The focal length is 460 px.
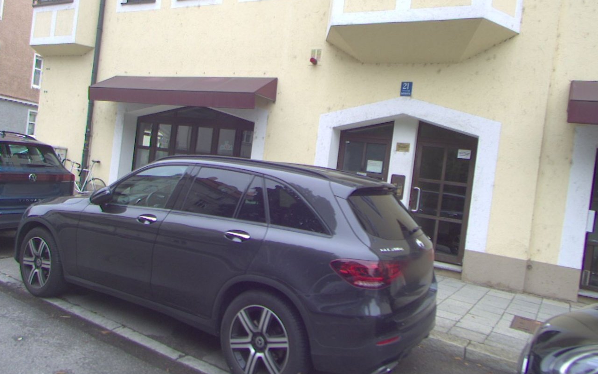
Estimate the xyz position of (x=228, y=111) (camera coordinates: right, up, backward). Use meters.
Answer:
(-1.57, 1.60, -10.06)

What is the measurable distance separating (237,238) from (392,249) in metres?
1.11

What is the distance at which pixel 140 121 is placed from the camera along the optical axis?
11919mm

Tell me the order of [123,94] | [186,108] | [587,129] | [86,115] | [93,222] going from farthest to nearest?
[86,115] → [186,108] → [123,94] → [587,129] → [93,222]

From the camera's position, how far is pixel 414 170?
861 centimetres

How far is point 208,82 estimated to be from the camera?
9.89 meters

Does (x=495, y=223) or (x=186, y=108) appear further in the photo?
(x=186, y=108)

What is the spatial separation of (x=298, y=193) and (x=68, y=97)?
37.4 feet

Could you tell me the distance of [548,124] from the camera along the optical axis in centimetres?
741

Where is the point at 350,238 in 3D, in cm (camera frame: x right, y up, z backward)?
(34, -34, -316)

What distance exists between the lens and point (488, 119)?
774 cm

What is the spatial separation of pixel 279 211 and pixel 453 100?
223 inches

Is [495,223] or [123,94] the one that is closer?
[495,223]

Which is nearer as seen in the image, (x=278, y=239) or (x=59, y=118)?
(x=278, y=239)

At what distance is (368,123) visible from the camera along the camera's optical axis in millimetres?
8874

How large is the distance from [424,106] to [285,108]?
2794 millimetres

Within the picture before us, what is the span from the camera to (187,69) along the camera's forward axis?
10669mm

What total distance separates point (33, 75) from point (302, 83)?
2609 cm

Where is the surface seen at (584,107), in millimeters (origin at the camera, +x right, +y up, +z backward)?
(3902, 1042, -6488)

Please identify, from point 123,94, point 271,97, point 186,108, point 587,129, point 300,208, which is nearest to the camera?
point 300,208

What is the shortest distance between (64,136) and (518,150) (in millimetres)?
11328

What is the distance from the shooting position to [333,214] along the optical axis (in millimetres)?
3291

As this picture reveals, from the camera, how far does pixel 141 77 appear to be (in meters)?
11.3
